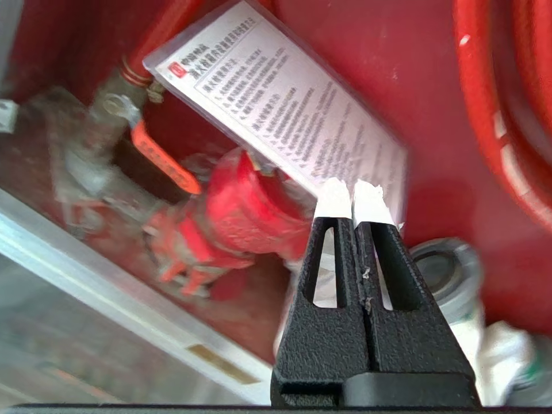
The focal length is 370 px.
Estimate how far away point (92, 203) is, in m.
0.39
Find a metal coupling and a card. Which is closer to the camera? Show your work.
Metal coupling: pixel (445, 276), depth ≈ 38.3 cm
Card: pixel (281, 98), depth ≈ 24.7 cm
Compare the depths: 24.7 < 38.3
Answer: card
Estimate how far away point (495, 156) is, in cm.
23.5
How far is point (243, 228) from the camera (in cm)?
31.6
